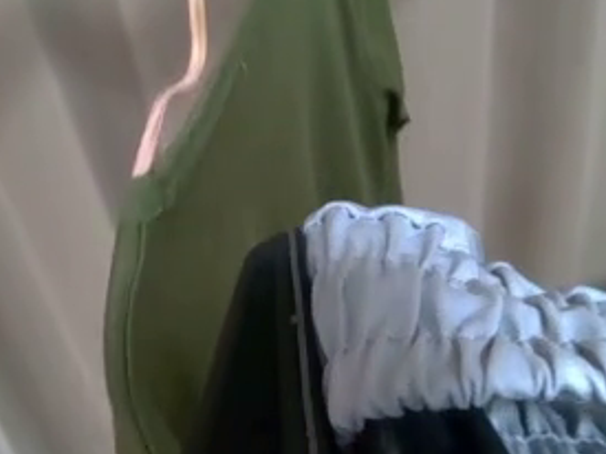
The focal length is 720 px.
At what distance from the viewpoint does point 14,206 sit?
0.593m

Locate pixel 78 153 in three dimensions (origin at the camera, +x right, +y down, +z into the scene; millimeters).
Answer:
(-183, -60, 584)

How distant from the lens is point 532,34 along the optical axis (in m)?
0.686

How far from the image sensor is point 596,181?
32.85 inches

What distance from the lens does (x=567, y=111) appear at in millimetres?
760

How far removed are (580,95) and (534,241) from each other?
0.570ft

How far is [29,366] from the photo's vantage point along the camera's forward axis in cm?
68.3

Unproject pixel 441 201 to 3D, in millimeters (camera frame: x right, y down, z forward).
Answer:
(139, -25, 738)

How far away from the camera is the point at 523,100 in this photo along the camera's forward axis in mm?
725

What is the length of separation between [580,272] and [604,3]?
342 mm

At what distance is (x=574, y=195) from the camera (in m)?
0.833

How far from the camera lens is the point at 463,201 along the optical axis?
2.477 feet

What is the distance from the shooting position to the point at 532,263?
2.858ft

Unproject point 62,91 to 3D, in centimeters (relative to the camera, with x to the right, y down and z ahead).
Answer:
(-18.5, -10.4, 55.4)
